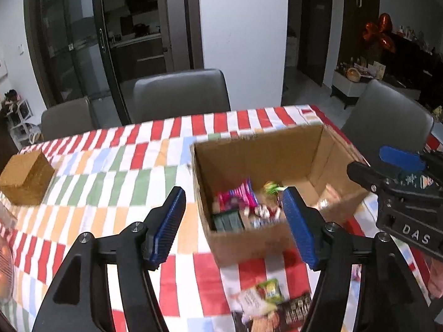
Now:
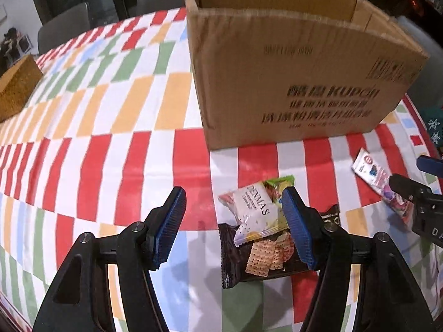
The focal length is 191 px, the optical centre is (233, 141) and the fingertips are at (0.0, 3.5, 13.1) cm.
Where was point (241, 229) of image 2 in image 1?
[245, 315]
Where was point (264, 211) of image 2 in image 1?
[257, 305]
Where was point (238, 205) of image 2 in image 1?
[242, 303]
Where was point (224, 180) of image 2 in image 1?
[231, 285]
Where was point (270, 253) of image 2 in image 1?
[264, 324]
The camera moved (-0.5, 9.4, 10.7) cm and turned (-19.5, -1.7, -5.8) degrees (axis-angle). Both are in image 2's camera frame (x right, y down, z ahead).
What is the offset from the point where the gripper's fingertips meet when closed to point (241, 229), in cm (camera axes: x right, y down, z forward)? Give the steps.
Same point in image 1: (245, 315)
Lens distortion: too large to triangulate
Depth ≈ 13.3 cm
Right of the camera ≈ 0.6 cm
Down from the camera ≈ 6.7 cm
Offset = (right, down, depth) - fingertips = (0.6, 6.7, 13.3) - (0.0, 3.5, 13.1) = (0.6, 3.2, 0.2) cm
Between the fingers? no
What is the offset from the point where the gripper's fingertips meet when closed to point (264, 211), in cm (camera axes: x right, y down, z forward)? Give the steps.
Same point in image 1: (257, 305)
Lens distortion: noticeable, but triangulation still works here
Corrected for the turn = (257, 305) rotated by (19.5, 1.7, 5.8) degrees = (247, 217)
Shift in x = 247 - 264 = -17 px
Pixels from centre = 247 - 233 = 14 px
Depth = (focal length * move right - pixels from centre * move ahead) / shift = (191 * (-0.5) - 14 * 10.7) / (-17) = (-95.5 - 149.8) / (-17) = -245.3 / (-17) = 14.4 cm
Right of the camera ≈ 2.5 cm
Down from the camera ≈ 5.7 cm
Offset = (right, down, depth) - fingertips = (2.5, 5.7, 14.4) - (0.0, 3.5, 13.1) = (2.5, 2.2, 1.3) cm
Between the fingers? no
